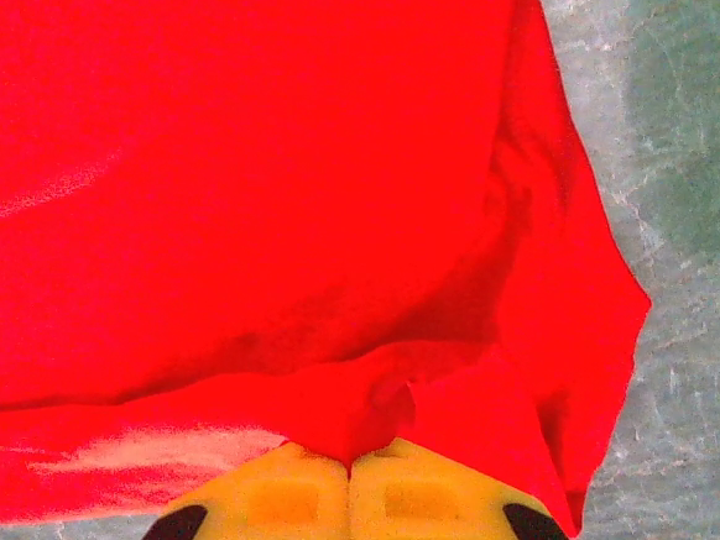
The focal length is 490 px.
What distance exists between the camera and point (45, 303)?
9.09 inches

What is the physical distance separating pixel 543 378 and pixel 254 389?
12.7 cm

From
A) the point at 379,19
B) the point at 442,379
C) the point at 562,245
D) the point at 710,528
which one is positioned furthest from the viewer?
the point at 710,528

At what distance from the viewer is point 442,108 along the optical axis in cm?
16.9

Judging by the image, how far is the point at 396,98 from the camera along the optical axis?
6.74 inches

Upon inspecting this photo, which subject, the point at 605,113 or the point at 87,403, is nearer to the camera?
the point at 605,113

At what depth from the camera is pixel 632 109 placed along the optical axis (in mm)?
159

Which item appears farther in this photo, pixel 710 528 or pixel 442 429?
pixel 710 528

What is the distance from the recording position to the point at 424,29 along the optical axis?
0.159 m

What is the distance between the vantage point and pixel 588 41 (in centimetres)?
15.3

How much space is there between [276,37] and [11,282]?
0.575ft

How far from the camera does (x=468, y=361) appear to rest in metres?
0.202

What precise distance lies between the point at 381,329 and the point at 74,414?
177 mm

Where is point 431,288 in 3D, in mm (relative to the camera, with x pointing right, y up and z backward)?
(29, -8, -197)

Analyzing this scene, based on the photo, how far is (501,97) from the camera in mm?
165

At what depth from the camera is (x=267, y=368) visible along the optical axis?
22.1 cm

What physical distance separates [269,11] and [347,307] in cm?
11.6

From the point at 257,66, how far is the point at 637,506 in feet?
0.846

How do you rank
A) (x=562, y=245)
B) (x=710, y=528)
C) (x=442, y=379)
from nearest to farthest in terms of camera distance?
(x=562, y=245) < (x=442, y=379) < (x=710, y=528)

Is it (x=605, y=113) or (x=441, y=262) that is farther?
(x=441, y=262)

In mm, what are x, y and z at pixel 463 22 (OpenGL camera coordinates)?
(33, 80, -156)

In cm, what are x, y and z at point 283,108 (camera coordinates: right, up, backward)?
(-2.8, 6.0, -17.9)

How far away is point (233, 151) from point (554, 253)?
0.426ft
